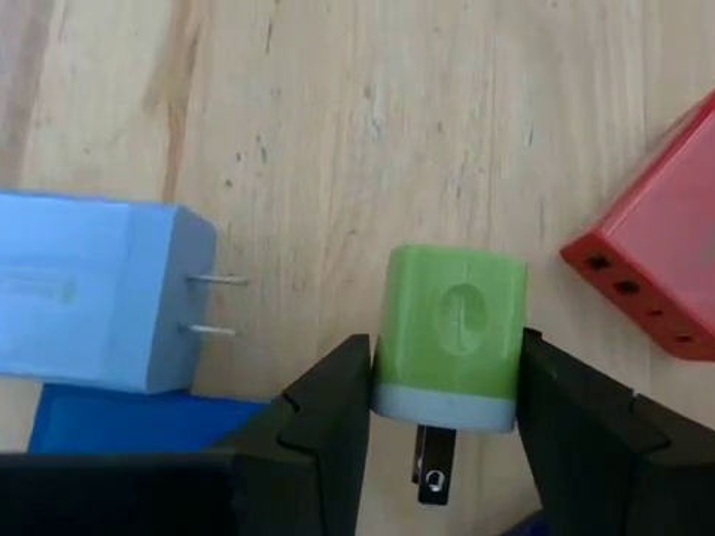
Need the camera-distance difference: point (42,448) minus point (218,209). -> Approximately -2.5 centimeters.
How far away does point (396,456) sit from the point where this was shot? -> Roughly 12.8 centimeters.
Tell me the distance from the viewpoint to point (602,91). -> 14.0 centimeters.
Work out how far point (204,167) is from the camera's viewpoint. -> It's about 14.6 centimeters away.
